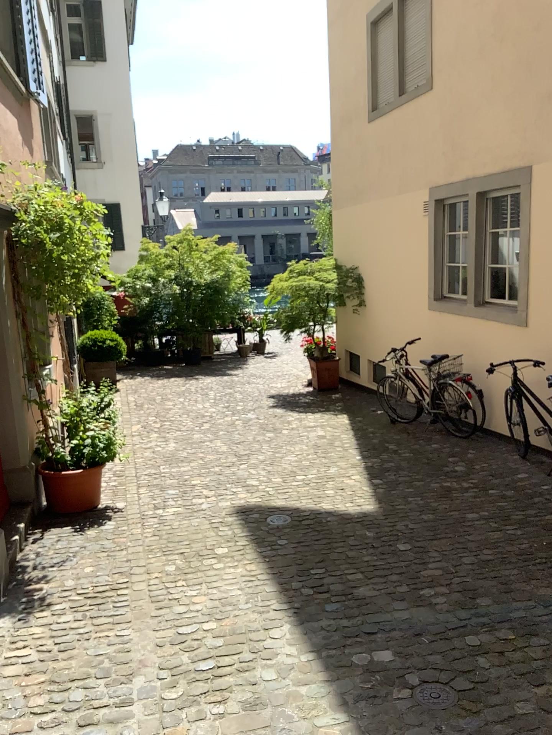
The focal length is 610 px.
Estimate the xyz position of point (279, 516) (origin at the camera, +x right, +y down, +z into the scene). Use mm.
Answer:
(13, 1141, 4621)

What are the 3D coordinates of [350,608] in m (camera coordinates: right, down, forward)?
(0.40, 1.32, 3.34)

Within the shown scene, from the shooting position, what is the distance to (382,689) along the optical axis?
8.75ft

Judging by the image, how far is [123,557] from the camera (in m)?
4.03

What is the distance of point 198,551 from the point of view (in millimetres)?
4074

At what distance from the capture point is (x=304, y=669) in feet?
9.30

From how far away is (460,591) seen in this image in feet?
11.4

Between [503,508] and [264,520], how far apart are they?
180cm

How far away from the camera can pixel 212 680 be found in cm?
278

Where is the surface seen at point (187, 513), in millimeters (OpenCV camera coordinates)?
(-688, 1134, 4684)

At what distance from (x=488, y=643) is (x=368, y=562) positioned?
40.0 inches

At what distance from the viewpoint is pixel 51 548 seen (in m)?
4.21

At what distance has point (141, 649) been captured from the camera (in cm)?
305

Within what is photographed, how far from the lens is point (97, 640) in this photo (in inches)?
123
